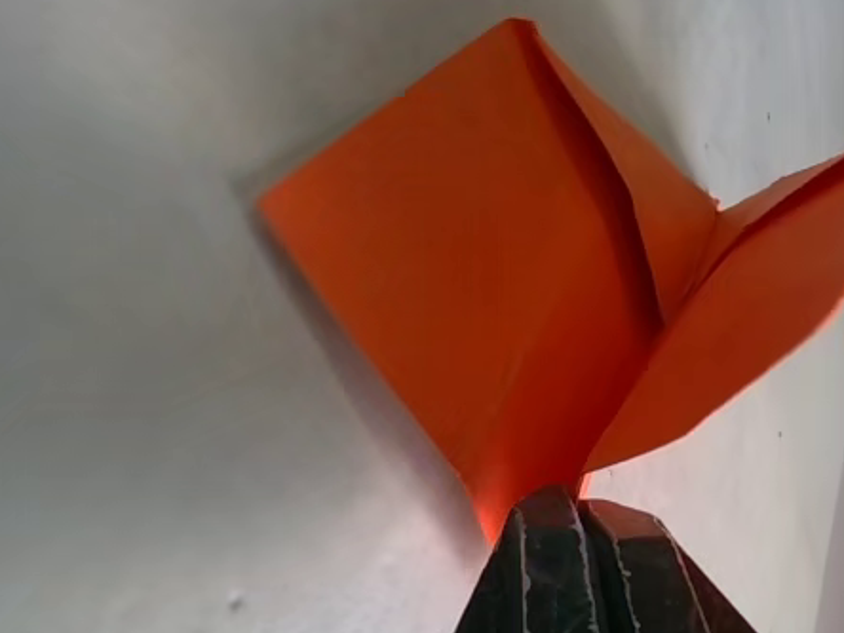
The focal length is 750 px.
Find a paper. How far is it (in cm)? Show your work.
Location: (546, 289)
Edges: (497, 26), (750, 381)
Size in the image = √((750 - 497)² + (381 - 26)²) = 436 px
Actual size ≈ 7.0 cm
Depth = focal length × actual size / size in the image = 750 × 7.0 / 436 = 12.0 cm
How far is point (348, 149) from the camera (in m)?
0.09
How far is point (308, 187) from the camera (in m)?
0.09
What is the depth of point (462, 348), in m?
0.11
